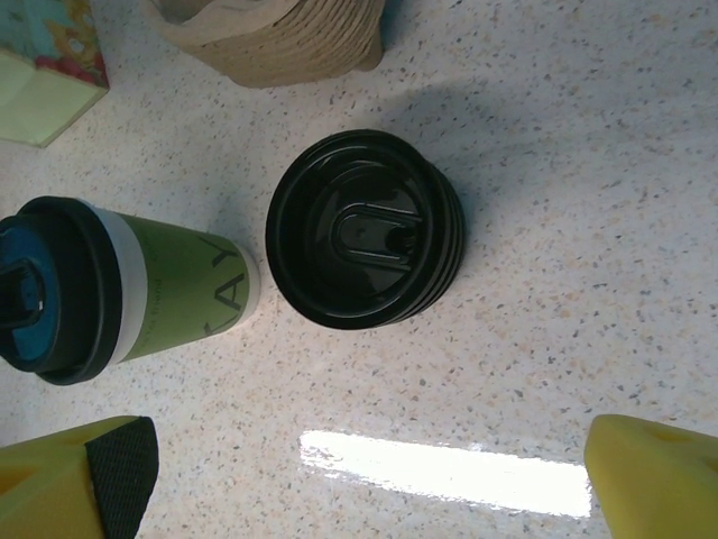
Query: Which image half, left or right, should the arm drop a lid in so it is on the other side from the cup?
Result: Right.
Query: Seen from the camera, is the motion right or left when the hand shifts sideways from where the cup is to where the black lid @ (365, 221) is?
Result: Right.
